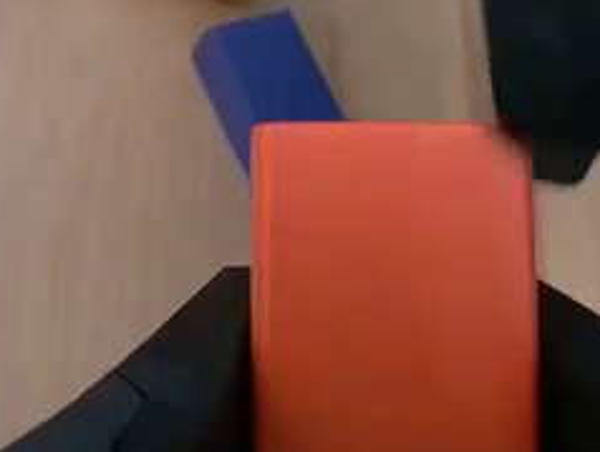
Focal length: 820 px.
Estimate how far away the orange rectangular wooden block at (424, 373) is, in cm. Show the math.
Actual size ≈ 2.8 cm
Endpoints: (253, 373), (535, 373)
Size in pixels = 535 - 253 = 282 px
Distance = focal length · actual size / size in pixels = 820 · 2.8 / 282 = 8.1 cm
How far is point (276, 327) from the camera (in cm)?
7.9
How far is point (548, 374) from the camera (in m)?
0.083
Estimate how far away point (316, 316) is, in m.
0.079
